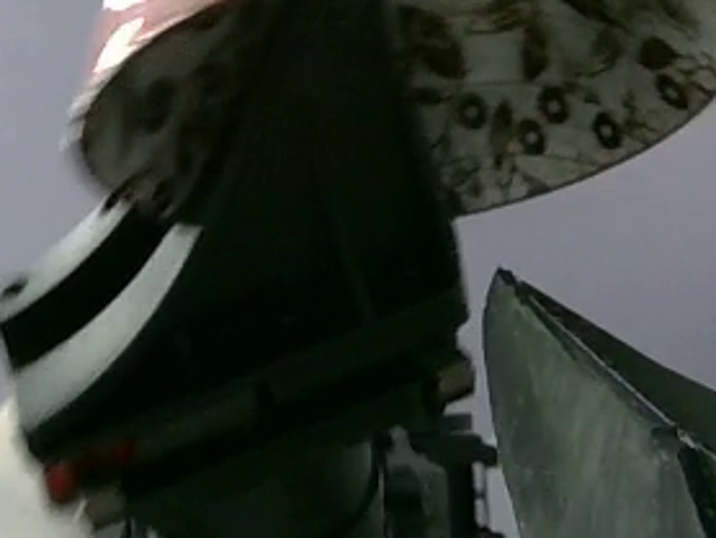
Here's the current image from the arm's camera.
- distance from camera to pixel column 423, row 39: 22 cm
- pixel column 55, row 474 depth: 20 cm
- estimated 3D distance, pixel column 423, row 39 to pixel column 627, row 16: 5 cm
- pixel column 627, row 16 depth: 19 cm
